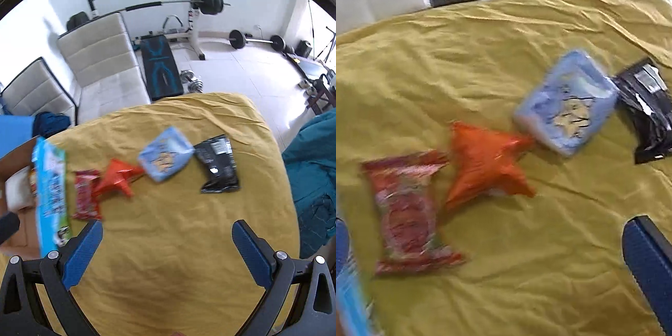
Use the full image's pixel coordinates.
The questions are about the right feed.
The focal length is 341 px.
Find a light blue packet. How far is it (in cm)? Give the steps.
Position in the image: (565, 103)
Opposite edges: (542, 80), (599, 129)
Apparent size = sqrt((599 - 542)^2 + (129 - 80)^2) = 75 px
Physical size: about 7.7 cm
Distance = focal length * physical size / apparent size = 341 * 7.7 / 75 = 35.0 cm
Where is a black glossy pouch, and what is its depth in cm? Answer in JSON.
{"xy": [651, 112], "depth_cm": 34.3}
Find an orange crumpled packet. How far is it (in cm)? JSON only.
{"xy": [487, 170], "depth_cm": 28.2}
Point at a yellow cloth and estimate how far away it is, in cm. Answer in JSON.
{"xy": [537, 325], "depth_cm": 28.2}
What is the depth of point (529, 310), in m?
0.287
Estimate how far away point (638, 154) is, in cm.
34.6
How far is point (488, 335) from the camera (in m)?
0.274
